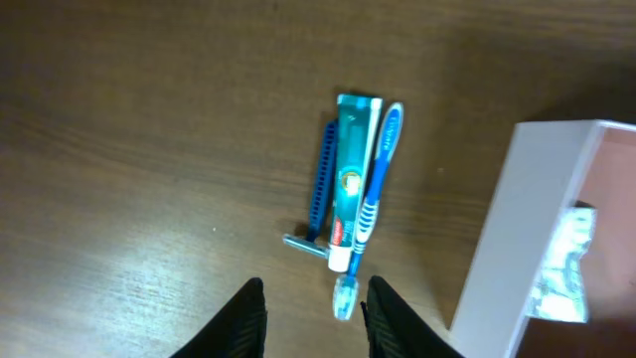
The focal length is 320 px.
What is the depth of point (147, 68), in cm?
29.9
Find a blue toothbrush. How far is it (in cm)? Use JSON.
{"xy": [345, 291], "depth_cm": 27.9}
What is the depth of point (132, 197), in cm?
32.2
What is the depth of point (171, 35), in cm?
29.1
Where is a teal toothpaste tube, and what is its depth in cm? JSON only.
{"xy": [359, 108], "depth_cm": 26.1}
